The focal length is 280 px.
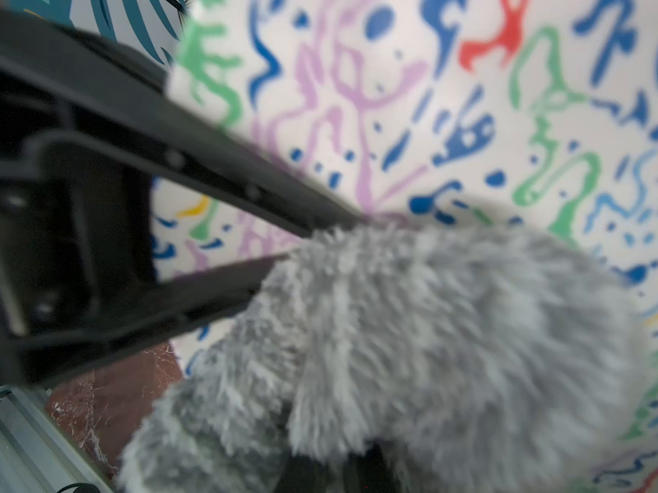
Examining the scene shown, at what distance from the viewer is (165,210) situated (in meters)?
0.068

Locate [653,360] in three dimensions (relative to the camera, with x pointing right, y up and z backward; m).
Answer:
(0.094, -0.031, -0.079)

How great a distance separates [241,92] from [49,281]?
0.053 meters

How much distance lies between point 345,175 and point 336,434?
0.057 metres

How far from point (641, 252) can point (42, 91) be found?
12.6cm

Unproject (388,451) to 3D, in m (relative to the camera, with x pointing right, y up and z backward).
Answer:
(0.014, -0.045, -0.066)

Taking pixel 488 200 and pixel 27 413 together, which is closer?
pixel 488 200

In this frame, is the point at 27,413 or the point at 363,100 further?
the point at 27,413

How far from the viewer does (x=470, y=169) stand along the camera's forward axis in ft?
0.207

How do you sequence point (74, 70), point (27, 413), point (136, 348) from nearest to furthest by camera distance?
point (74, 70)
point (136, 348)
point (27, 413)

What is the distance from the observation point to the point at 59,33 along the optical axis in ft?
0.154

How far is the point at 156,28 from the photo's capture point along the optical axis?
1.505 ft

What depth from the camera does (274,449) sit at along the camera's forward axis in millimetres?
74

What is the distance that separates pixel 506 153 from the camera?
0.061 metres

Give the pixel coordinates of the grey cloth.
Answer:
(435,333)

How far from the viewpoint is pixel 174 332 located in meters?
0.068

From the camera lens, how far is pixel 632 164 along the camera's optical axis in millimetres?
61
